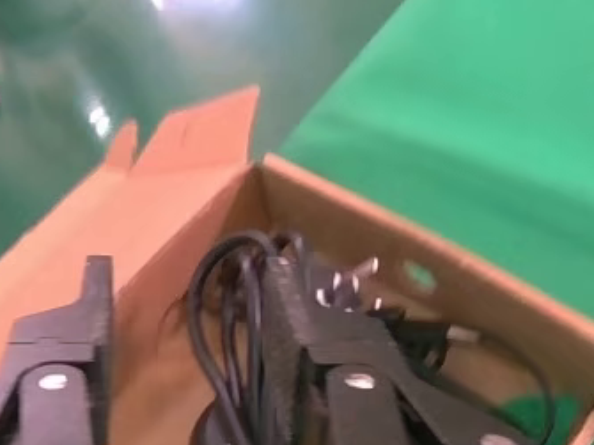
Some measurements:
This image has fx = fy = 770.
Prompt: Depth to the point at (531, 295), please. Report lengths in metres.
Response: 0.317 metres

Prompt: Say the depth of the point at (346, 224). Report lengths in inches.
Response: 14.5 inches

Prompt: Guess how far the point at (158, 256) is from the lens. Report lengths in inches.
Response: 14.3 inches

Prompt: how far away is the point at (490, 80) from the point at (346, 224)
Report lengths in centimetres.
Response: 13.8 centimetres

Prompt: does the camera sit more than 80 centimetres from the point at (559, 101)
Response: no

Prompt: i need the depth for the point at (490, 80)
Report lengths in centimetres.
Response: 45.1 centimetres

